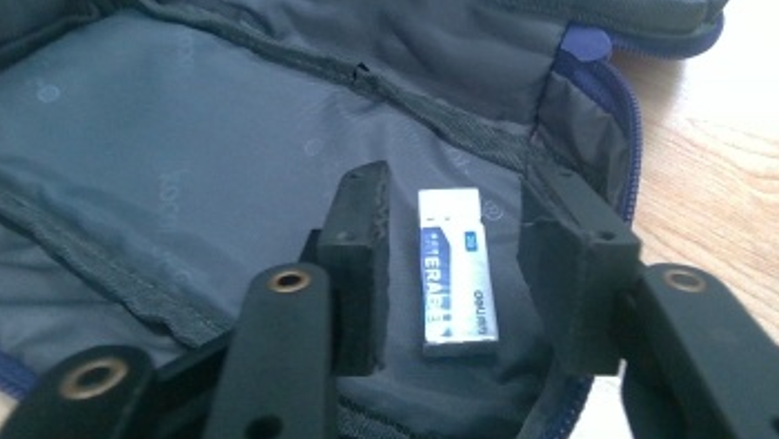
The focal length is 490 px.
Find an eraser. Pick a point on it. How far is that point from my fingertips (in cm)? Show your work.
Where the fingertips would meet: pixel (453, 201), depth ≈ 11.2 cm
Eraser: pixel (457, 270), depth ≈ 12.1 cm
Forward = object depth - fingertip depth = 12.1 - 11.2 = 0.9 cm
Right of the fingertips ≈ 0.2 cm
Down from the fingertips ≈ 1.8 cm
Straight-line distance = √(forward² + right² + down²) = √(0.9² + 0.2² + 1.8²) = 2.0 cm
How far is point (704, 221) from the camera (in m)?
0.148
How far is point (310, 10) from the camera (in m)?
0.177
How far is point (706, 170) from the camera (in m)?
0.158
